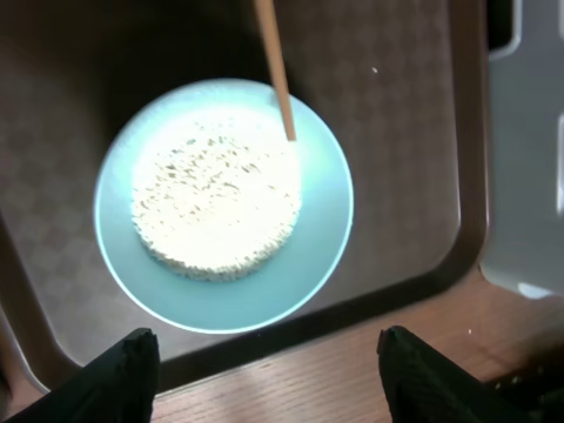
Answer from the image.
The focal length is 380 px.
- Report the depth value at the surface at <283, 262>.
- roughly 8.8 in
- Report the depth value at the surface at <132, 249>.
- roughly 7.4 in
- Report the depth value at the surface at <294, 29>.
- roughly 8.3 in
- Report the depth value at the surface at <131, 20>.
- roughly 7.3 in
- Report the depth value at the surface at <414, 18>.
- roughly 9.1 in
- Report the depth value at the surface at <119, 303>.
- roughly 8.5 in
